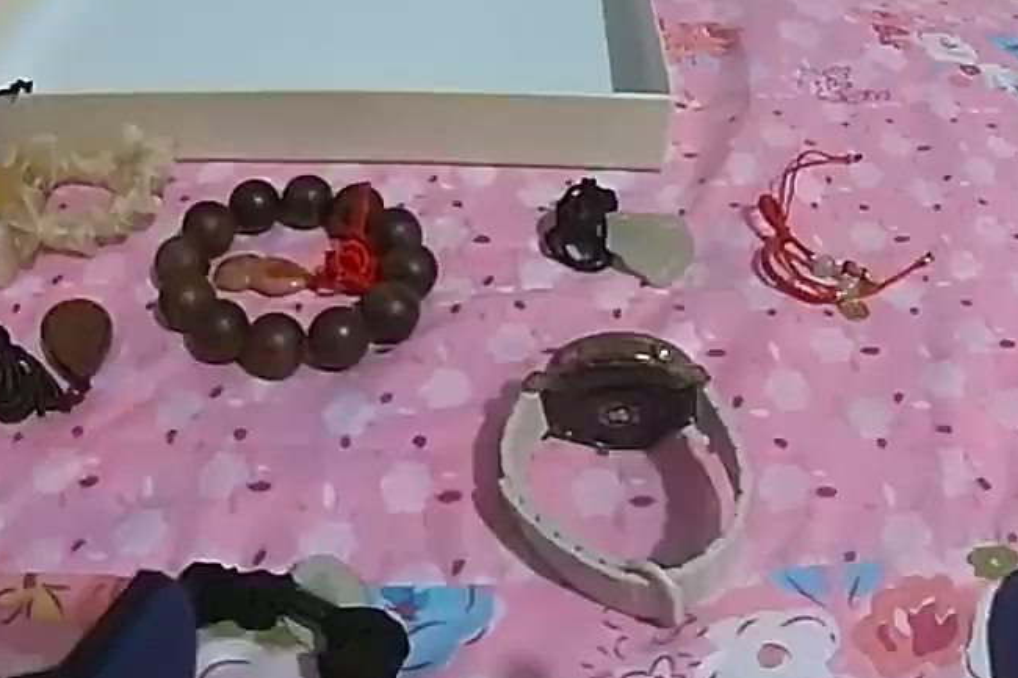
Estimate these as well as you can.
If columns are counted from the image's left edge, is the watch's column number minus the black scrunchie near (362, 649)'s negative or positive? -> positive
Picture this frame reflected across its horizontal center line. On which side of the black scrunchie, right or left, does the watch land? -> right
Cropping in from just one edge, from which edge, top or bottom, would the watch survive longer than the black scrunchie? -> bottom
